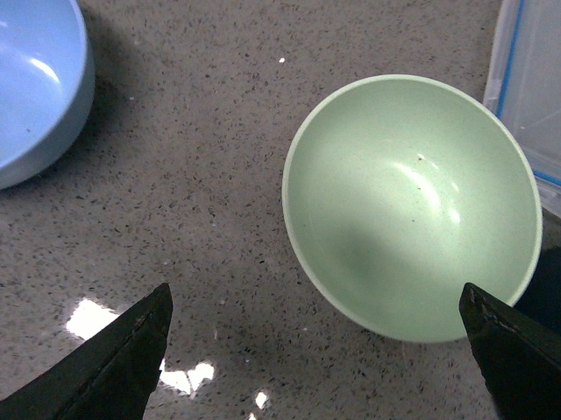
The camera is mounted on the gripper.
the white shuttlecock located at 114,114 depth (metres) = white shuttlecock not found
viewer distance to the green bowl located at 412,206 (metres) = 0.217
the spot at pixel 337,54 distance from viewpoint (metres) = 0.244
